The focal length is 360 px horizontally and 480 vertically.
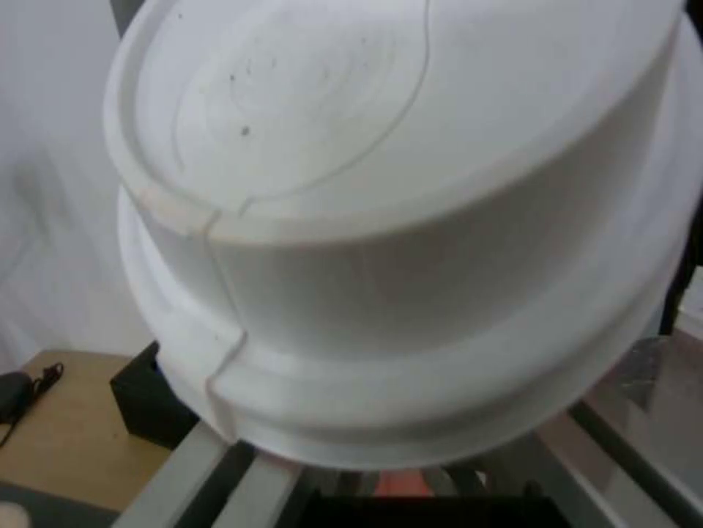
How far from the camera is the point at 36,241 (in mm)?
834

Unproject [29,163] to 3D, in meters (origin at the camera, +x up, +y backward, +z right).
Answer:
(0.166, -0.756, -0.695)

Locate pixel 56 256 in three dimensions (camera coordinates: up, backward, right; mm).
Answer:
(18, -825, -695)

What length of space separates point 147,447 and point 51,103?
0.531m

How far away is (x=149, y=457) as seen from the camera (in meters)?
0.627

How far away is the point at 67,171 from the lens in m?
0.730

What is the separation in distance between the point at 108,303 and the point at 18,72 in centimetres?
38.3

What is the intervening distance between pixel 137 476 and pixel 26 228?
571mm

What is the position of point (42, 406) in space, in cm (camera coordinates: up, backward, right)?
(-23.1, -77.4, -68.2)

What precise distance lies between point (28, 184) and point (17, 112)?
11.9 cm

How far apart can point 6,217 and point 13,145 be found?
0.168 m

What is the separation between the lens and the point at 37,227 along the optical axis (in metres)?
0.814

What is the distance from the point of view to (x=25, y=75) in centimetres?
68.1

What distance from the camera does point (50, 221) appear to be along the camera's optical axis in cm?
79.5

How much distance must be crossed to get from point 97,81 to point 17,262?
1.687 ft

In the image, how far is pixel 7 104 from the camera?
71.9 centimetres

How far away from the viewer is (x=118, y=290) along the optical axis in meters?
0.799

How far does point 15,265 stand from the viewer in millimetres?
887
